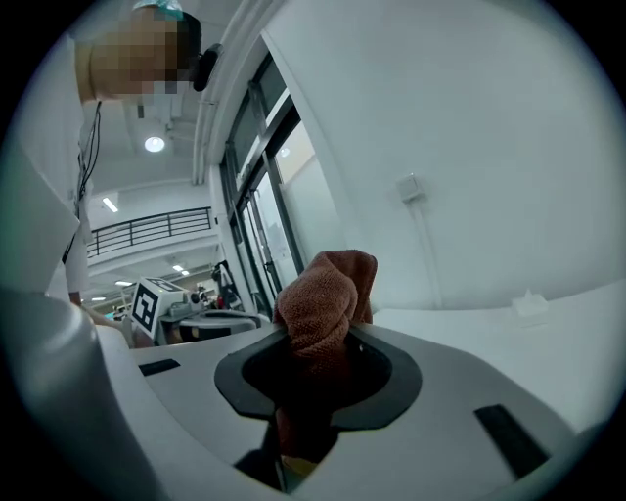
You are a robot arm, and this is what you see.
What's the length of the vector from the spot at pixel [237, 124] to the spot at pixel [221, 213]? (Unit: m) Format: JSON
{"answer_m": 2.328}

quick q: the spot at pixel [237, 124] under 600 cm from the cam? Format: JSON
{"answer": true}

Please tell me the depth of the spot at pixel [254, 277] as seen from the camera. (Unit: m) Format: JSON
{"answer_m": 2.723}

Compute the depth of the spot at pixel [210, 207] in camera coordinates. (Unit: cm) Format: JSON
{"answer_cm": 420.0}

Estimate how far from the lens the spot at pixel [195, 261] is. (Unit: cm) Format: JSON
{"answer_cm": 362.5}

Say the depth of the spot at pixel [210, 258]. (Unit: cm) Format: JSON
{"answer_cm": 386.5}

